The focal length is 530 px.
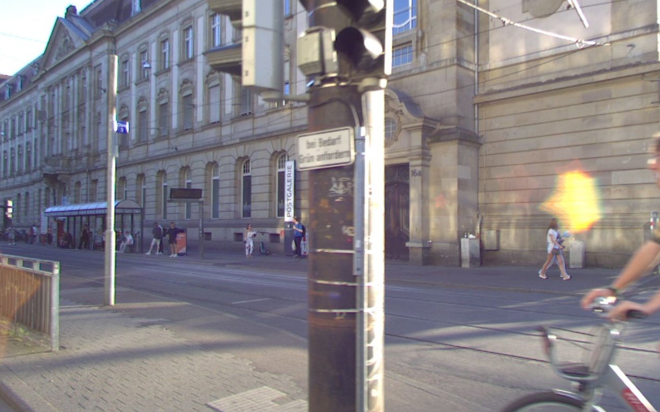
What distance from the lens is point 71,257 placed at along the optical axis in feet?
106

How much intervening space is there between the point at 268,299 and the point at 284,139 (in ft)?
54.5

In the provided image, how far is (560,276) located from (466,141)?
6678 millimetres

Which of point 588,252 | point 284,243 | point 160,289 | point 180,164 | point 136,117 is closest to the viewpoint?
point 160,289

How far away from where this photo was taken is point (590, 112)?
56.7 feet

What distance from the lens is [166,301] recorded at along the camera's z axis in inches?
463

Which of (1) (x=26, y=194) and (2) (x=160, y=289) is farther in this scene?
(1) (x=26, y=194)

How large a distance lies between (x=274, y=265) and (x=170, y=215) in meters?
16.6

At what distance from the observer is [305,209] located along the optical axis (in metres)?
26.3

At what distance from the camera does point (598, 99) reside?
17.1 m

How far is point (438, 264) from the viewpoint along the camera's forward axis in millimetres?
19553

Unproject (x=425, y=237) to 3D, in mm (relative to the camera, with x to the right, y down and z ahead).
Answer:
(3671, 1162, 19893)

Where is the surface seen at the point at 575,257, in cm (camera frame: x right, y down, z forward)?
(799, 163, 1678)

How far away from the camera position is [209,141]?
109 ft

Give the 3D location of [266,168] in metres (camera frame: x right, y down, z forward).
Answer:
(-3.44, -2.00, 28.78)

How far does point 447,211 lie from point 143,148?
2756 centimetres

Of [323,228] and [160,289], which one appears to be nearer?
[160,289]

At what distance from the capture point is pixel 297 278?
56.1ft

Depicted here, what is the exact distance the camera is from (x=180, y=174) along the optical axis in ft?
118

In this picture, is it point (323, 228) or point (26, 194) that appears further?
point (26, 194)

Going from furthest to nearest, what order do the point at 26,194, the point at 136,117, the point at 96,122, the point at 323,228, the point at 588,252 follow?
the point at 26,194, the point at 96,122, the point at 136,117, the point at 323,228, the point at 588,252

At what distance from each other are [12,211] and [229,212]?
47.7 m

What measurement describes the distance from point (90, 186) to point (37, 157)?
16027 millimetres
